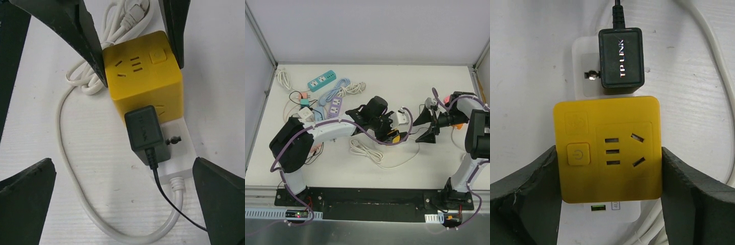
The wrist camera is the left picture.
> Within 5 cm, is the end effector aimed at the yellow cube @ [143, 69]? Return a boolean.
true
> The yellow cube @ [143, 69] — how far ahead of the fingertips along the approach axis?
76 mm
